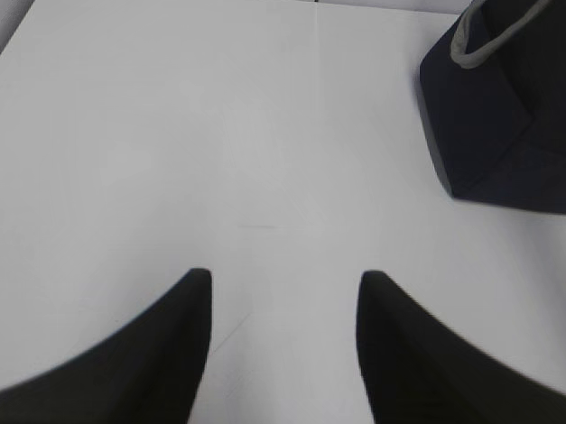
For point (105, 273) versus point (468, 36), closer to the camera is point (105, 273).
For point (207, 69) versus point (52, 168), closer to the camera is point (52, 168).
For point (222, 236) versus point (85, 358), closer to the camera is point (85, 358).
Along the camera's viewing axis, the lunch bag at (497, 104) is 401 millimeters out.
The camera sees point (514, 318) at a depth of 373 millimeters.
